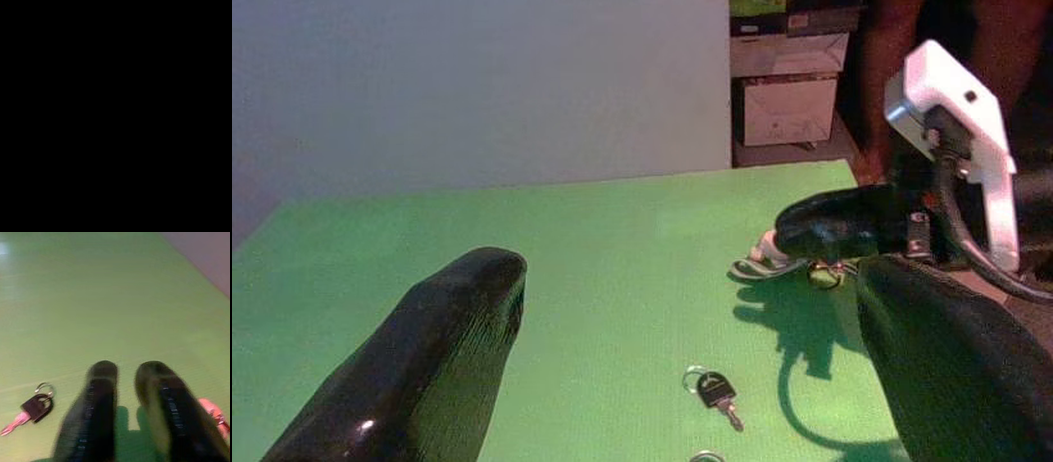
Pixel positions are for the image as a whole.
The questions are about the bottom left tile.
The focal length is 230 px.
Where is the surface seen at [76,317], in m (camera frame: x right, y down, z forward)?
(-0.040, -0.031, 0.246)

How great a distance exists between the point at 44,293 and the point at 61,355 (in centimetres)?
9.9

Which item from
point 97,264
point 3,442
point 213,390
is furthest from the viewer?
point 97,264

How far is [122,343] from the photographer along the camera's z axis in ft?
0.738

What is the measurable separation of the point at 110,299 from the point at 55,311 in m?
0.064

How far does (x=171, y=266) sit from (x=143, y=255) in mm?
46

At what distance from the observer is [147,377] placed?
8.7 centimetres

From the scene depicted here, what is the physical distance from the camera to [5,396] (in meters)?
0.177

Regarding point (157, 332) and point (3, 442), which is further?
point (157, 332)

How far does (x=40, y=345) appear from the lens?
216mm

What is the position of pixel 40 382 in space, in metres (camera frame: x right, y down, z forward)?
(-0.061, 0.029, 0.188)

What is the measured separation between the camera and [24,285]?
0.281m

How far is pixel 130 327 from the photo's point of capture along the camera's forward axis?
0.241 m

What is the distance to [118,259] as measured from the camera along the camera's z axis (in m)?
0.334

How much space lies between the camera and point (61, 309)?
25.4cm

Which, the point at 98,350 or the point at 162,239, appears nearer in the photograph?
the point at 98,350

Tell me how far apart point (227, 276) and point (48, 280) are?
0.719ft
